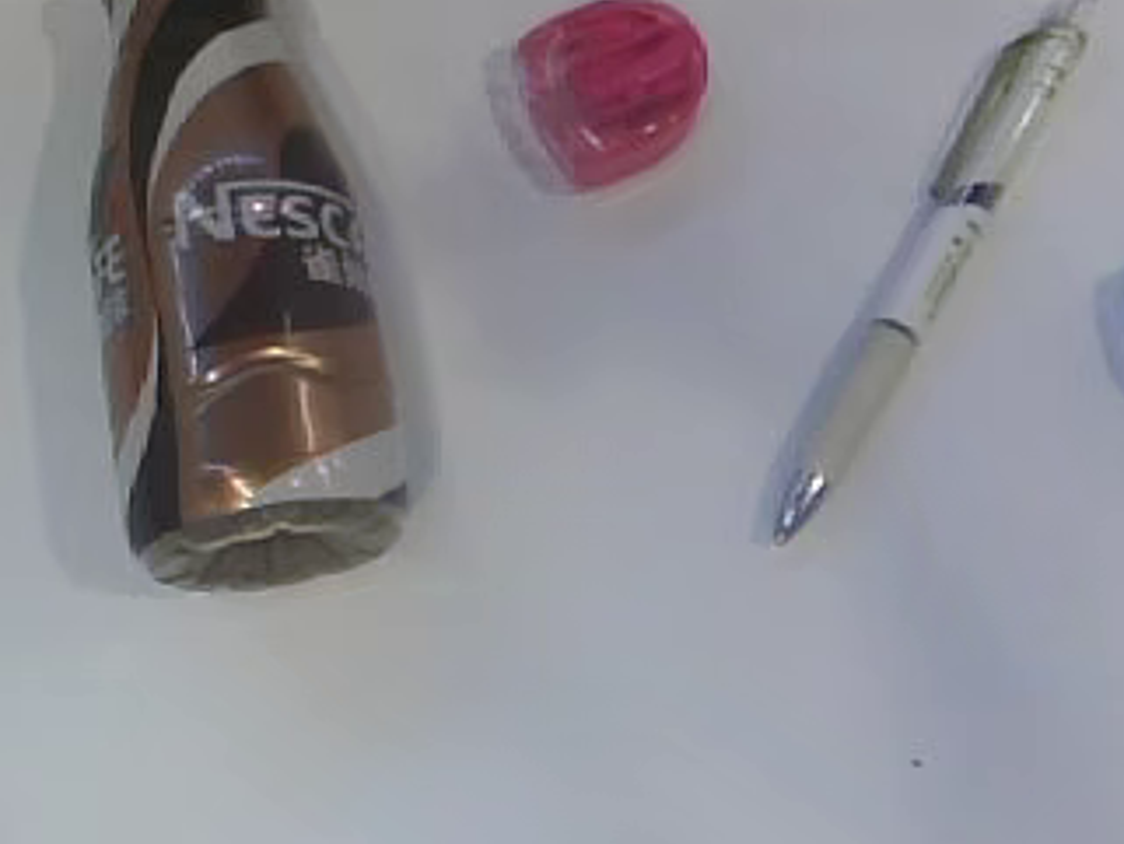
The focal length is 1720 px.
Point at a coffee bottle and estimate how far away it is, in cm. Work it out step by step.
Position in the image: (250, 397)
Edge pixels: (94, 221), (349, 178)
Apparent size = √((349 − 94)² + (221 − 178)²) = 259 px
Physical size ≈ 5.3 cm
Depth = focal length × physical size ÷ apparent size = 1720 × 5.3 ÷ 259 = 35.2 cm
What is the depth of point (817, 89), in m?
0.402
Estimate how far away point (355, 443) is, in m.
0.334
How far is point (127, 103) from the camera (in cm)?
35.6
